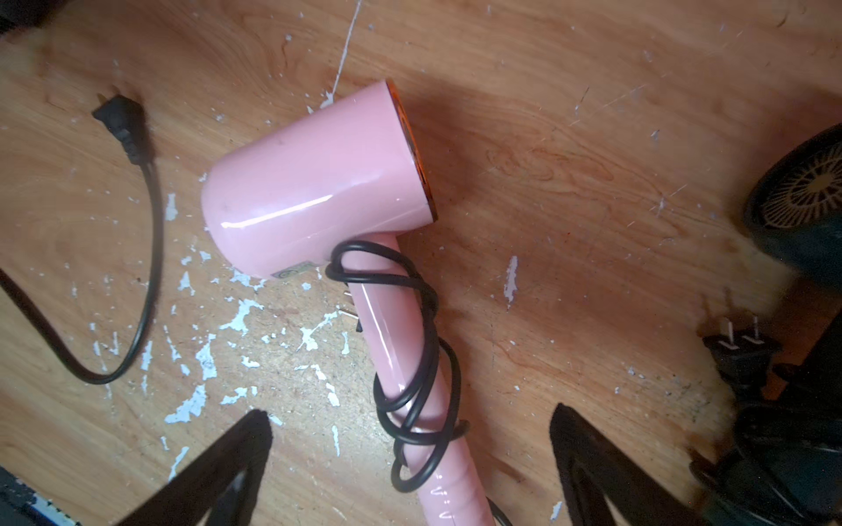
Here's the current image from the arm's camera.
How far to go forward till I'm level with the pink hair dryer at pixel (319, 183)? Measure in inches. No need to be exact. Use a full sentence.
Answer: In the pointing direction, the distance still to close between the jaws and the pink hair dryer at pixel (319, 183) is 3 inches.
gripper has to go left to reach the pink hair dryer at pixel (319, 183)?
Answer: yes
